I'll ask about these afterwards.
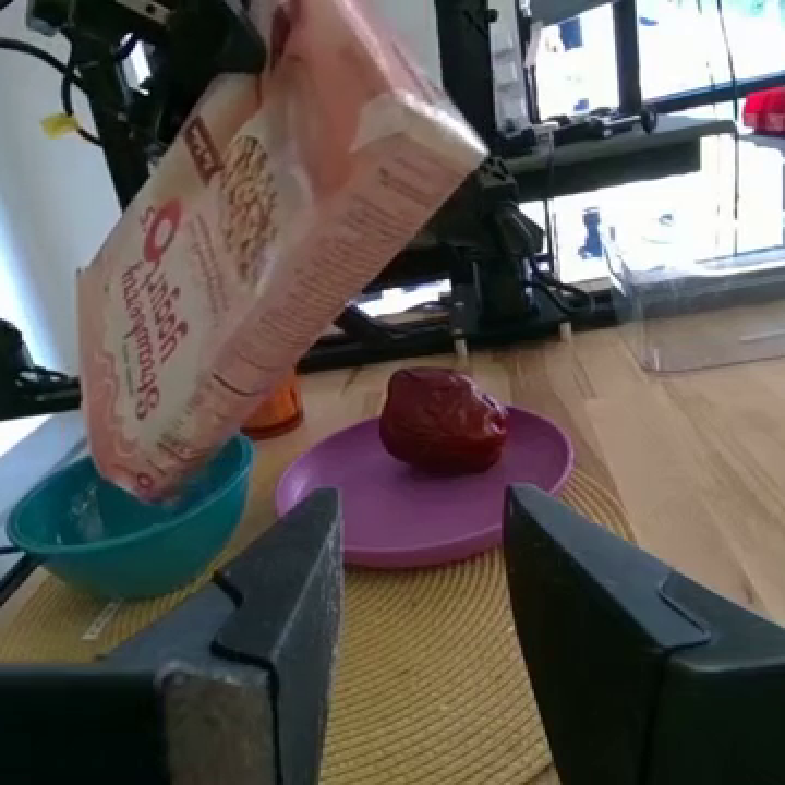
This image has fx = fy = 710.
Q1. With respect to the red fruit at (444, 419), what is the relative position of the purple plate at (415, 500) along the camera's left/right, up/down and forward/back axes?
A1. 1.8 cm left, 5.4 cm down and 0.9 cm forward

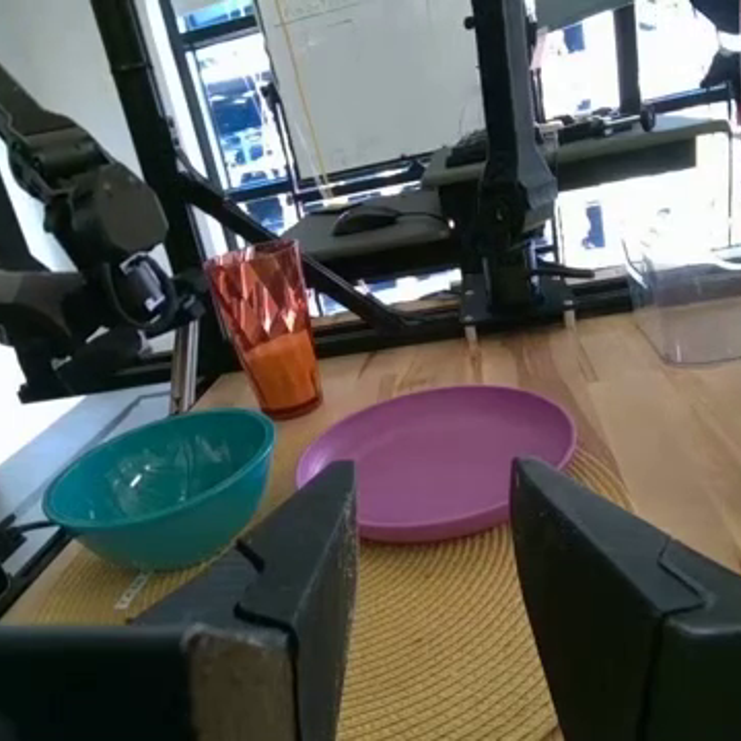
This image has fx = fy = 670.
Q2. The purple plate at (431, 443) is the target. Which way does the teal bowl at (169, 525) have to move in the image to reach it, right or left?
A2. right

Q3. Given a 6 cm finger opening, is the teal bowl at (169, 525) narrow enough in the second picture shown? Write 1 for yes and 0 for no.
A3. 0

